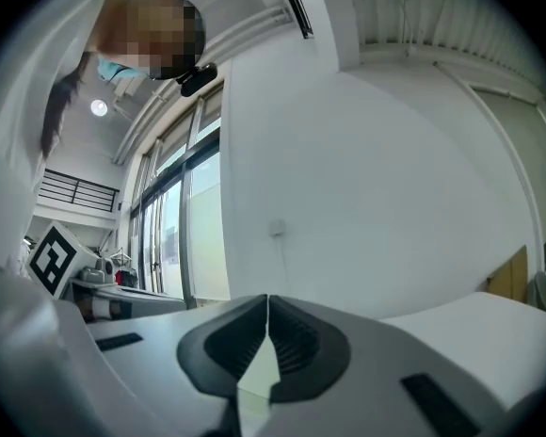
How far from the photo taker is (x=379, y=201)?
1.891 feet

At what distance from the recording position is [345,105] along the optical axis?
736mm

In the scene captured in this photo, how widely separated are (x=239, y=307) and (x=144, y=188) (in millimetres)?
4012

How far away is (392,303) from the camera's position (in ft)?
1.501

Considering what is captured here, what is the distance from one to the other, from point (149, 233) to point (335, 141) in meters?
3.005

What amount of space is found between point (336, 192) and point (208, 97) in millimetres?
3728

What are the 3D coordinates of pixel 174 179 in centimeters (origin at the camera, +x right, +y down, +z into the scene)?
(-160.9, -65.3, 200.5)

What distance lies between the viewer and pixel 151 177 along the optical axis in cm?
267.7

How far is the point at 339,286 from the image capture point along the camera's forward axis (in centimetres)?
57.9

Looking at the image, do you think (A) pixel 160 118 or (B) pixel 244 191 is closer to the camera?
(B) pixel 244 191

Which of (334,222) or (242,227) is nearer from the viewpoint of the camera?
(334,222)

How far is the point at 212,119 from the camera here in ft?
7.016

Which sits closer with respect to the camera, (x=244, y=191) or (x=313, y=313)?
(x=313, y=313)

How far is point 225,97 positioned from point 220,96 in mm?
1537

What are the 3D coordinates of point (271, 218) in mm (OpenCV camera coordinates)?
(-8, 3, 794)

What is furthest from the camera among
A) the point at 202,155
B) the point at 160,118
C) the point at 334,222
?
the point at 160,118

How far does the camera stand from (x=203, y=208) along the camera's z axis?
1.573 meters

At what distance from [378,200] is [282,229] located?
1.650 ft

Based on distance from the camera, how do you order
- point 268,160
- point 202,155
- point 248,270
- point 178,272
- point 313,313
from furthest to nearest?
point 202,155 > point 178,272 > point 268,160 > point 248,270 > point 313,313

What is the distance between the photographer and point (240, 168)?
0.968m

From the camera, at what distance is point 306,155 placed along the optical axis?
780 mm

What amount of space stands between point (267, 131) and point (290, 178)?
44.9 cm

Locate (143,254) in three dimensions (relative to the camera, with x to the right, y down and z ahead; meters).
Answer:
(-2.484, 0.677, 2.089)
